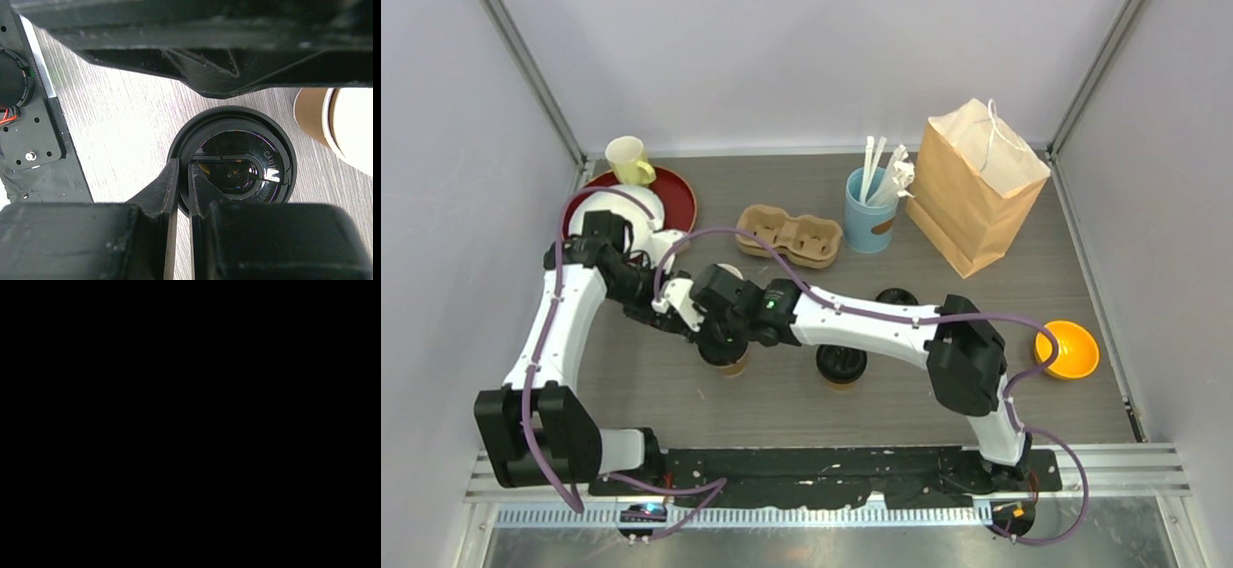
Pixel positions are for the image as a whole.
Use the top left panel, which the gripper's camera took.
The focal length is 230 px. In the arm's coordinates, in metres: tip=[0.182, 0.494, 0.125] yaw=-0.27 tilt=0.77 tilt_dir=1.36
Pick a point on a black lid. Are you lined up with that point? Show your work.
Black lid: at (251, 169)
Going straight down, the gripper lands at: (183, 167)
Gap right in the image ≈ 0.043 m
Gap up in the image ≈ -0.001 m
Image right, in the arm's axes = (cos(yaw), sin(yaw)) = (cos(-0.27), sin(-0.27)) = (0.964, -0.267)
Image up, in the arm's axes = (-sin(yaw), cos(yaw)) = (0.267, 0.964)
Move = gap right × image right + gap up × image up = 0.043 × (0.964, -0.267) + (-0.001) × (0.267, 0.964) = (0.041, -0.012) m
Goal = tip + move = (0.182, 0.494) + (0.041, -0.012) = (0.223, 0.482) m
Length of the move = √(0.041² + (-0.012)²) = 0.043 m
Lined up (within 0.02 m)? 0.043 ≥ 0.02, so no
